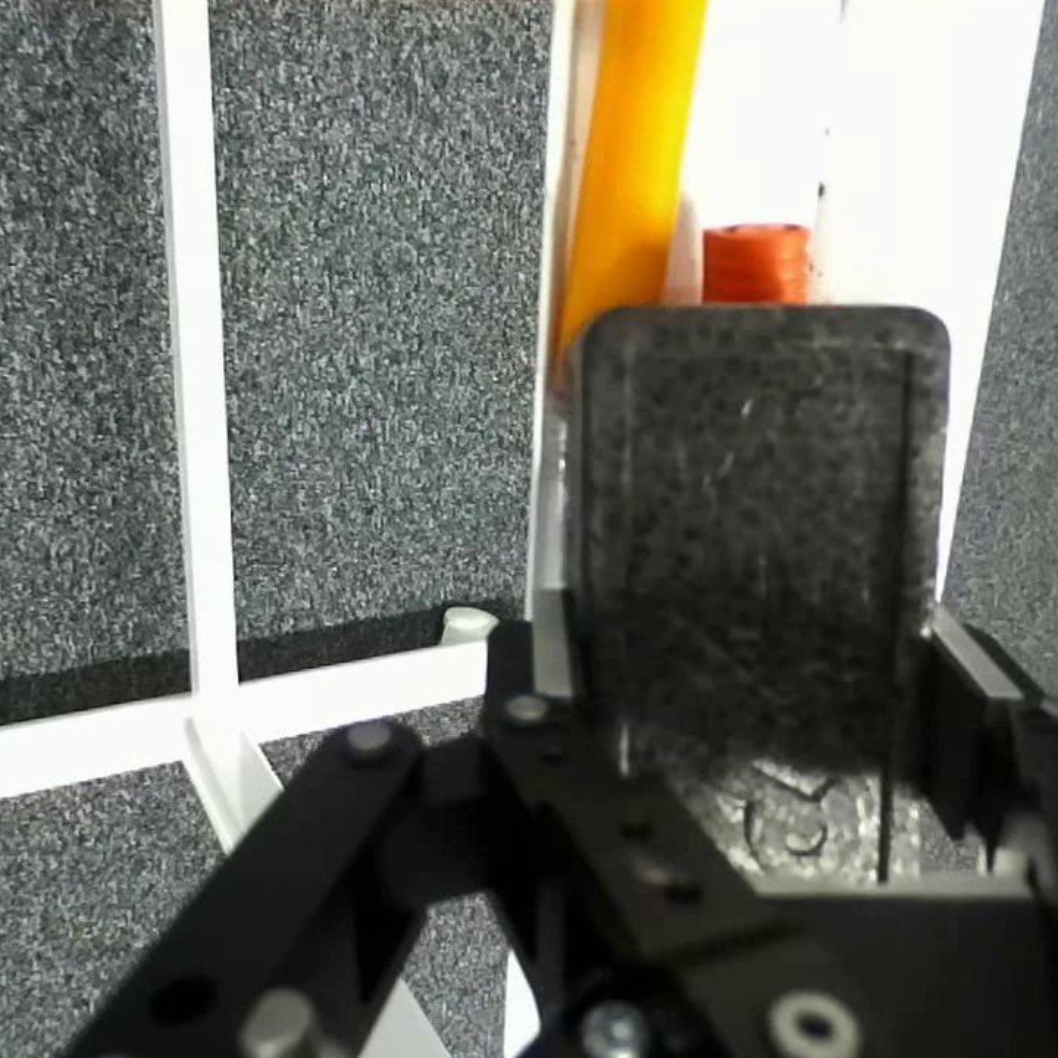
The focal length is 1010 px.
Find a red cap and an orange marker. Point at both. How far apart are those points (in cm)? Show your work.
Red cap: pixel (754, 266), depth ≈ 17.1 cm
Orange marker: pixel (635, 146), depth ≈ 16.0 cm
Offset across the image ≈ 2.7 cm
Depth offset = 17.1 - 16.0 = 1.1 cm
Straight-line distance = √(offset across the image² + depth offset²) = √(2.7² + 1.1²) = 2.9 cm
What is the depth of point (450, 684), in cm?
101.0
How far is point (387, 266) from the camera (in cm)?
96.2
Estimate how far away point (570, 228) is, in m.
0.17
